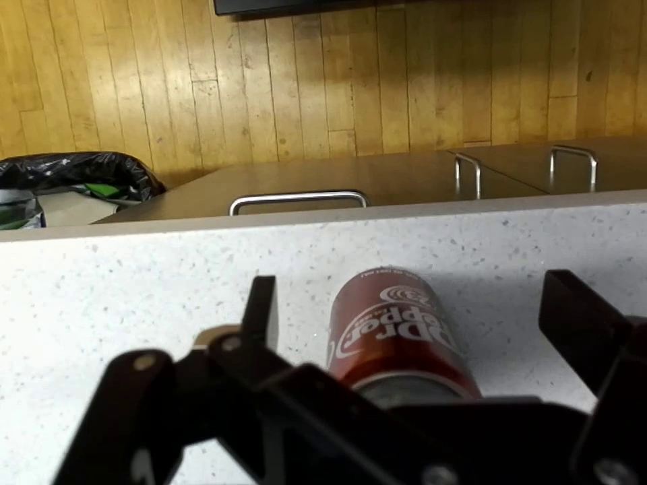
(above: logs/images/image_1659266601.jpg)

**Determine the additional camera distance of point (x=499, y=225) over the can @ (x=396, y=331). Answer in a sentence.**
From the camera, point (x=499, y=225) is more distant than the can @ (x=396, y=331) by 7.2 cm.

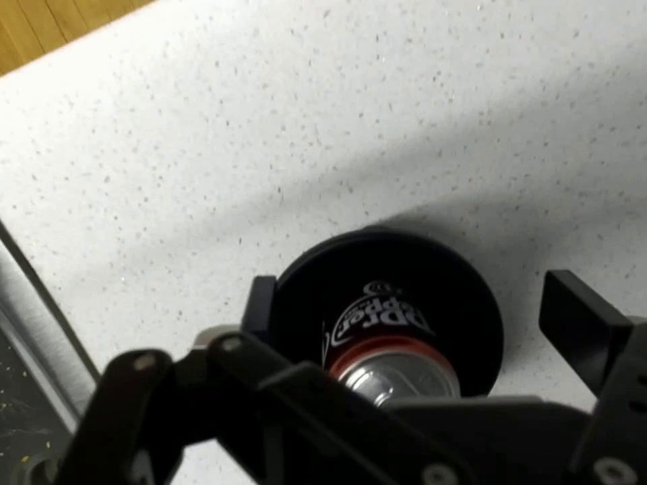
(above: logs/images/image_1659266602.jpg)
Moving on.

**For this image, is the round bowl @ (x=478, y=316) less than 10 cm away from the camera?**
No

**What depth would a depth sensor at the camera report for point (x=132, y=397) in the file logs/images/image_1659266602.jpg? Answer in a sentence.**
The z-distance from the camera to point (x=132, y=397) in the file logs/images/image_1659266602.jpg is 9.6 cm.

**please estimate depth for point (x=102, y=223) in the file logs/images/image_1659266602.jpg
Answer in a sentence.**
Measured from the camera, point (x=102, y=223) in the file logs/images/image_1659266602.jpg is 29.3 cm away.

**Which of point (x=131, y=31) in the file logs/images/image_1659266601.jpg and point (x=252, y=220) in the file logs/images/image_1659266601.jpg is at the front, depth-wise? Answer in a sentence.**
Of point (x=252, y=220) in the file logs/images/image_1659266601.jpg and point (x=131, y=31) in the file logs/images/image_1659266601.jpg, the one nearer the lens is point (x=252, y=220) in the file logs/images/image_1659266601.jpg.

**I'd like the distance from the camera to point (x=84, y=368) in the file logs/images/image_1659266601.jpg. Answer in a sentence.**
As far as I can tell, point (x=84, y=368) in the file logs/images/image_1659266601.jpg is 27.1 cm from the camera.

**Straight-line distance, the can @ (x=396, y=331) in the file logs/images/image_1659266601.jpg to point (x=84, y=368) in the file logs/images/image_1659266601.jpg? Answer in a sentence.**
The straight-line distance between the can @ (x=396, y=331) in the file logs/images/image_1659266601.jpg and point (x=84, y=368) in the file logs/images/image_1659266601.jpg is 18.8 cm.

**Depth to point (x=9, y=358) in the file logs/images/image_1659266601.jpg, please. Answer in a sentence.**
Along the camera's viewing axis, point (x=9, y=358) in the file logs/images/image_1659266601.jpg is 27.2 cm out.

